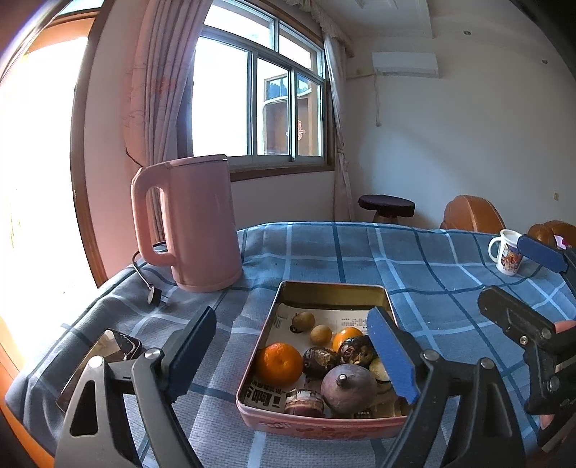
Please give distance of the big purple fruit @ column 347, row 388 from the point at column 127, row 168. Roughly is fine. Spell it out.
one hundred six centimetres

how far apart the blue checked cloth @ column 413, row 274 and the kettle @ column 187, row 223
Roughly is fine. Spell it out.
forty-three centimetres

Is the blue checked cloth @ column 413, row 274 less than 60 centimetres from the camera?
yes

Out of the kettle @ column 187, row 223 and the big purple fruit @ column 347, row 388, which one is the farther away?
the kettle

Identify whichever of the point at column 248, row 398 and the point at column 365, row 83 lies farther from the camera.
the point at column 365, row 83

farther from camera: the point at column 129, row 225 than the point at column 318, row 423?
yes

